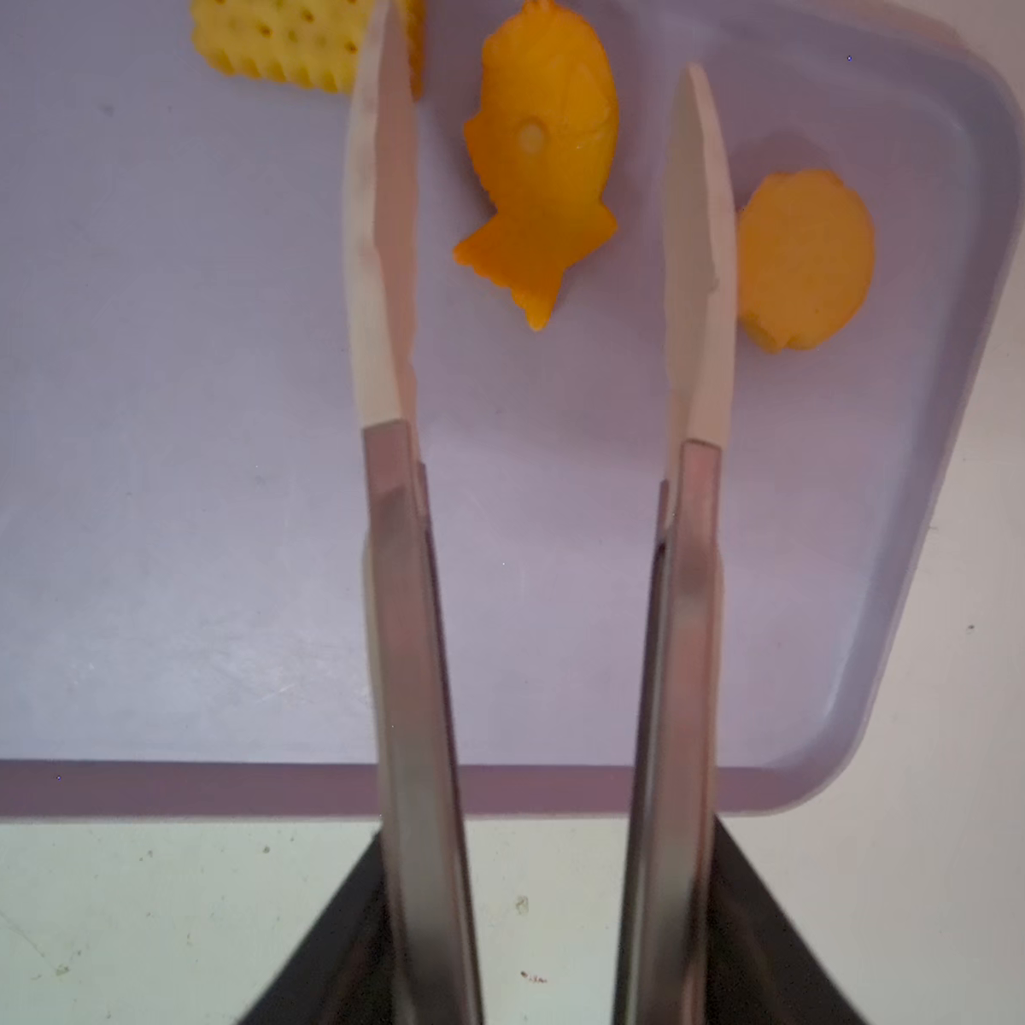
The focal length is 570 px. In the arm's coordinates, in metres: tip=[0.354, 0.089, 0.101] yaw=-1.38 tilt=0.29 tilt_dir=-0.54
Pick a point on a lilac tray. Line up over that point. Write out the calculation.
Lilac tray: pixel (62, 453)
Going straight down, the gripper lands at: (508, 607)
Error right in the picture ≈ -0.114 m
Error up in the picture ≈ 0.048 m
Picture right, in the arm's axes = (cos(yaw), sin(yaw)) = (cos(-1.38), sin(-1.38)) = (0.190, -0.982)
Picture up, in the arm's axes = (-sin(yaw), cos(yaw)) = (0.982, 0.190)
Move = error right × picture right + error up × picture up = -0.114 × (0.190, -0.982) + 0.048 × (0.982, 0.190) = (0.025, 0.121) m
New position = tip + move = (0.354, 0.089) + (0.025, 0.121) = (0.379, 0.210) m
Distance to move = √(0.025² + 0.121²) = 0.124 m
Lined up already (within 0.02 m)? 0.124 ≥ 0.02, so no
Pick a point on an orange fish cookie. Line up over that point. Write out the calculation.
Orange fish cookie: pixel (541, 133)
Going straight down, the gripper lands at: (508, 607)
Error right in the picture ≈ 0.007 m
Error up in the picture ≈ 0.119 m
Picture right, in the arm's axes = (cos(yaw), sin(yaw)) = (cos(-1.38), sin(-1.38)) = (0.190, -0.982)
Picture up, in the arm's axes = (-sin(yaw), cos(yaw)) = (0.982, 0.190)
Move = error right × picture right + error up × picture up = 0.007 × (0.190, -0.982) + 0.119 × (0.982, 0.190) = (0.118, 0.016) m
New position = tip + move = (0.354, 0.089) + (0.118, 0.016) = (0.472, 0.105) m
Distance to move = √(0.118² + 0.016²) = 0.119 m
Lined up already (within 0.02 m)? 0.119 ≥ 0.02, so no
